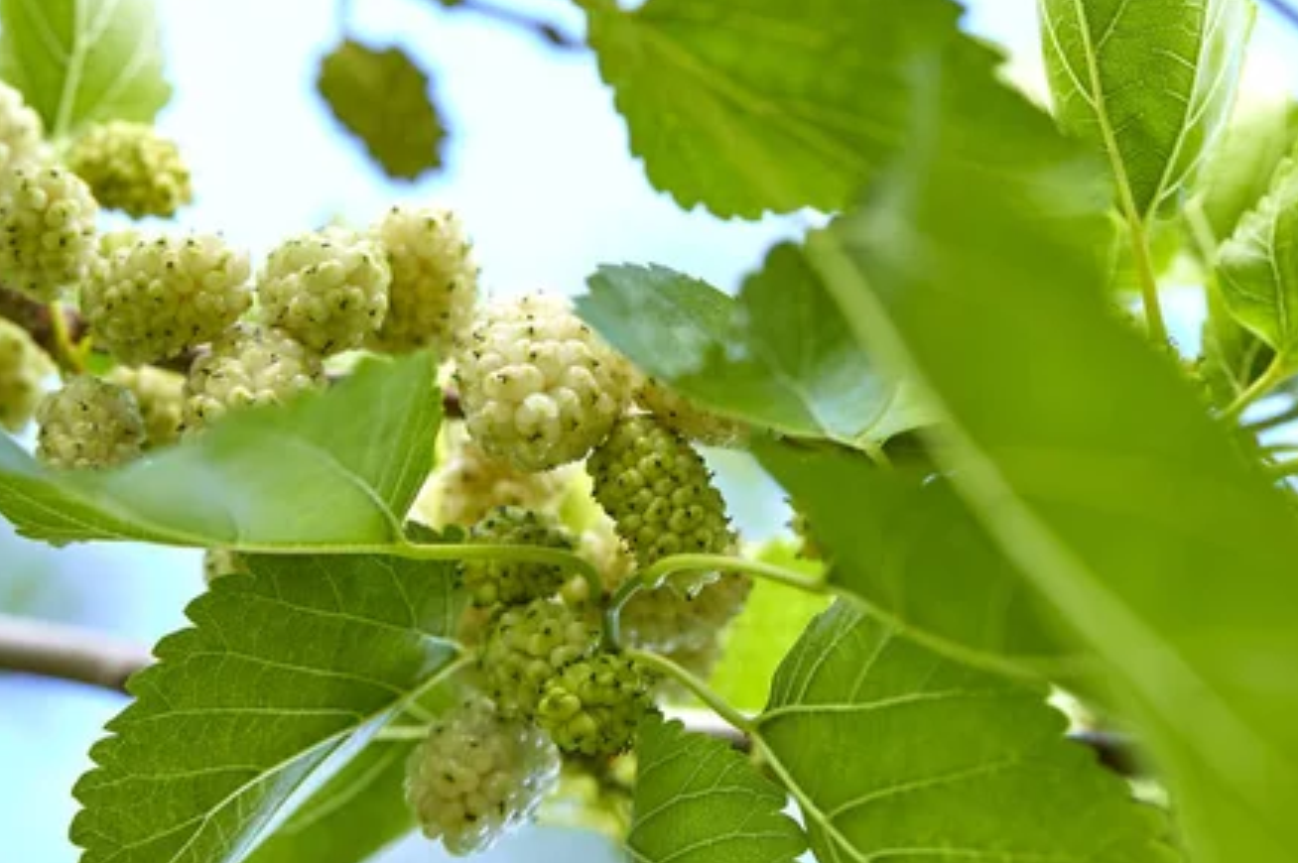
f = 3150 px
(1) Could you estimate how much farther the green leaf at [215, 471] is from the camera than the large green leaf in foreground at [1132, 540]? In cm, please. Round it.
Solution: 5
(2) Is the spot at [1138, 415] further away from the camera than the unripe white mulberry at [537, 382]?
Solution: nope
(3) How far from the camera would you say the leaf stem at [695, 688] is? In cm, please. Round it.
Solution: 34
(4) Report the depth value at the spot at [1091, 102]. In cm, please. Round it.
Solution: 38
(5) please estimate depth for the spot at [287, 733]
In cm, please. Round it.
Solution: 35
